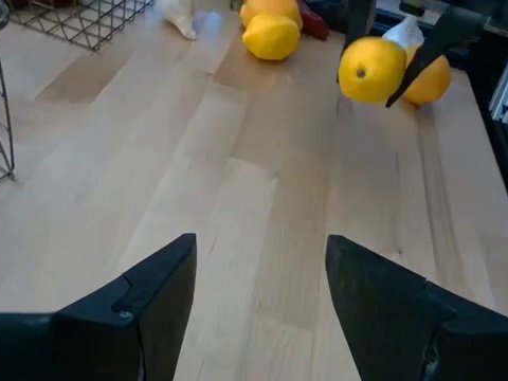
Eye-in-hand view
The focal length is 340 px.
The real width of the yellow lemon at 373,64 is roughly 4.9 centimetres.
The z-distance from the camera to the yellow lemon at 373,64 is 26.7 centimetres.
